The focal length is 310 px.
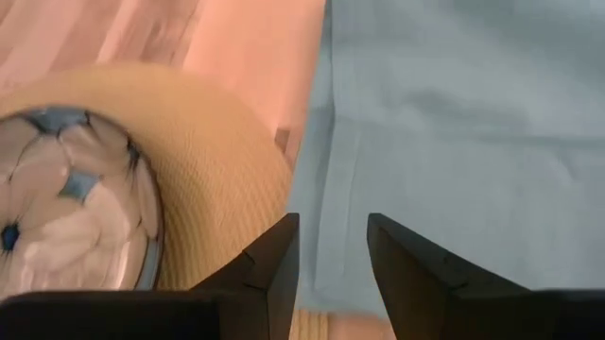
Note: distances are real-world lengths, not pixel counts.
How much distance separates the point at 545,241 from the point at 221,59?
0.800 ft

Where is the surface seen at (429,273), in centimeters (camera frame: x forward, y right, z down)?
(6.4, 2.6, 2.1)

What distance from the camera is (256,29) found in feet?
0.799

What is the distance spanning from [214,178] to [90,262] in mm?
93

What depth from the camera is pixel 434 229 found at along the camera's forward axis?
0.173 m

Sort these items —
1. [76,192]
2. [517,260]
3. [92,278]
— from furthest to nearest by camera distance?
[76,192], [92,278], [517,260]

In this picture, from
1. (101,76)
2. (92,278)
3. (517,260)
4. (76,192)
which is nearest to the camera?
(517,260)

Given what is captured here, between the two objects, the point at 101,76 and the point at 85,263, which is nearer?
the point at 85,263

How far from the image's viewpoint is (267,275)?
6.3 centimetres

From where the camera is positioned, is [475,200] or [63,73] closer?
[475,200]

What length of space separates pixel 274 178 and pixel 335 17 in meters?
0.134

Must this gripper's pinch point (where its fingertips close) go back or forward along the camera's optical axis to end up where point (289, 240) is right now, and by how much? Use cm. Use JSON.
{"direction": "back", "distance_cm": 2.8}

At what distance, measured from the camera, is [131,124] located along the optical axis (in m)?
0.230

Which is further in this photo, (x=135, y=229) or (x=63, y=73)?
(x=63, y=73)

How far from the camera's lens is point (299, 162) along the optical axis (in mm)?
200

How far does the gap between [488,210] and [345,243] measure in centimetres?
8.2

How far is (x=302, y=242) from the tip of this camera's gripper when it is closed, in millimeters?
78

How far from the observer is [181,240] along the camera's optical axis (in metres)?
0.195

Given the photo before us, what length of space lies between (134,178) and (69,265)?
0.070 m

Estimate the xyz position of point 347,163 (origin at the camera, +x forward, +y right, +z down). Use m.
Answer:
(0.194, 0.028, -0.005)

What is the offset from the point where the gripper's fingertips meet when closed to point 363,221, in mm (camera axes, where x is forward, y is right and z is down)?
(72, 25, 11)

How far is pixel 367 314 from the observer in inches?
6.50

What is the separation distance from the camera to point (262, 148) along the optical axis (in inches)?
8.15

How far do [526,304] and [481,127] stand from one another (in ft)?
0.567

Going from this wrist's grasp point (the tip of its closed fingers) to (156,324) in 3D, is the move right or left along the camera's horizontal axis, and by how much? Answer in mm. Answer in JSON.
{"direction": "left", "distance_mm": 28}

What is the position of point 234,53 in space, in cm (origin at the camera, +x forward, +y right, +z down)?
(24.0, -5.4, -9.3)

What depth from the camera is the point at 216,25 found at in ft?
0.828
